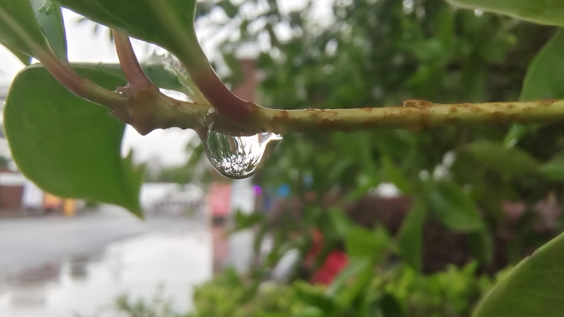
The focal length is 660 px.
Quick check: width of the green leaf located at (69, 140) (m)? 0.010 m
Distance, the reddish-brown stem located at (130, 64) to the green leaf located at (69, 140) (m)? 0.012 m
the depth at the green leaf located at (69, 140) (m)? 0.051 m
